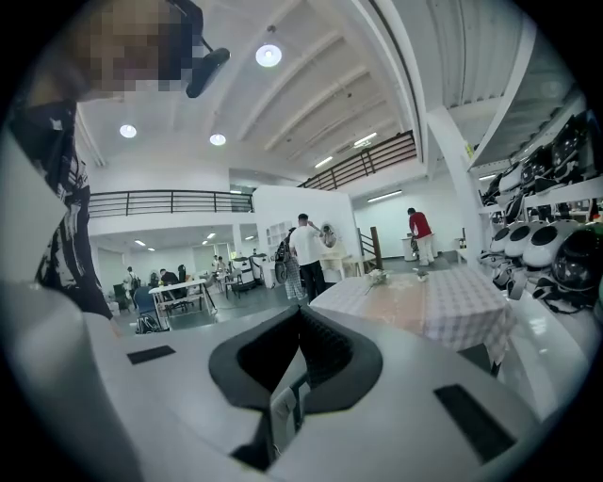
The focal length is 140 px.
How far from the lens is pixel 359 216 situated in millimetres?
5353

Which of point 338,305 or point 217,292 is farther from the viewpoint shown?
point 217,292

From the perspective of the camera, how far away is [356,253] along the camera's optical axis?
2.859 meters

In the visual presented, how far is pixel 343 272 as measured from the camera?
8.622ft

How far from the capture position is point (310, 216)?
3630 millimetres

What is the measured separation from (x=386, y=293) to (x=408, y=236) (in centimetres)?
442.3

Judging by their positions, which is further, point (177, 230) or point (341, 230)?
point (177, 230)

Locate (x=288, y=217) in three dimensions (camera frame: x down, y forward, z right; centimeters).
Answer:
(-58.6, 418.3, -38.4)

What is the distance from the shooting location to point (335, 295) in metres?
1.033

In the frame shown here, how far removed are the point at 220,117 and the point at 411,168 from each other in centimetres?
669.8

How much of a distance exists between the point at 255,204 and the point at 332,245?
372.0 cm

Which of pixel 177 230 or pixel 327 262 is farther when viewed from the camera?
pixel 177 230

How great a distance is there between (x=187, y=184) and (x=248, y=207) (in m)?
2.564

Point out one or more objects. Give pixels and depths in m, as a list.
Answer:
- table (425, 302): 0.568 m

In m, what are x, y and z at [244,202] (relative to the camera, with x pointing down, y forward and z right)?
(-1.482, 5.734, -2.434)

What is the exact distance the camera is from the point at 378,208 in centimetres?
479.3

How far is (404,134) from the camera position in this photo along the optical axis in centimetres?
299.3

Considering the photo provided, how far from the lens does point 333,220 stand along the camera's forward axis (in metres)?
3.197
